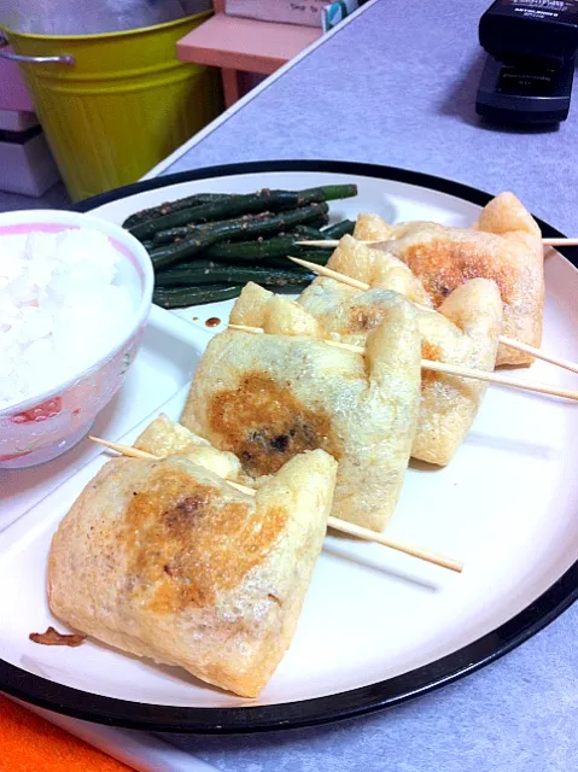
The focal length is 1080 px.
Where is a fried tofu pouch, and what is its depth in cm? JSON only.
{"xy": [193, 563], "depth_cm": 28.4}
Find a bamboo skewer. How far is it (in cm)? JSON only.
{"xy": [331, 519], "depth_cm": 30.9}
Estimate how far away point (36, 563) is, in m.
0.33
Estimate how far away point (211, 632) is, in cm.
27.8
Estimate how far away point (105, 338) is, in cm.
34.4
